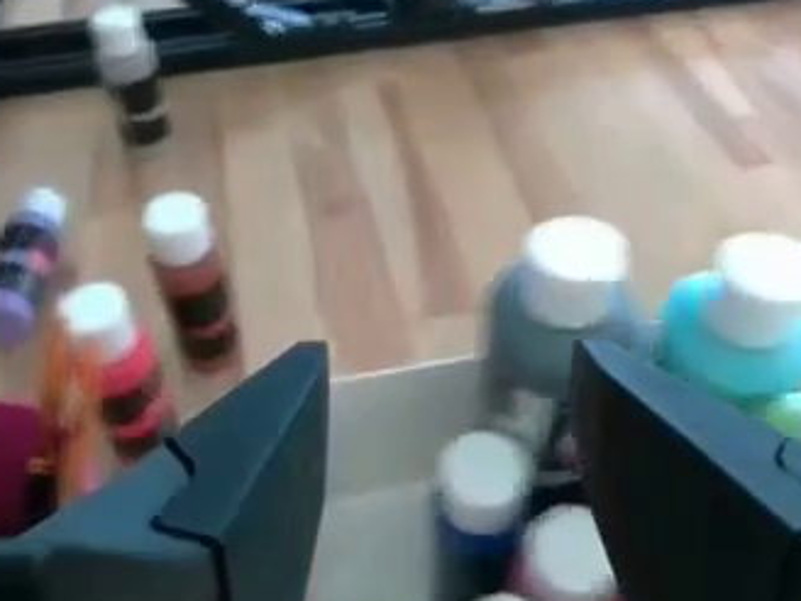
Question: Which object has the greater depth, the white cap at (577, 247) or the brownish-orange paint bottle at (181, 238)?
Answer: The brownish-orange paint bottle

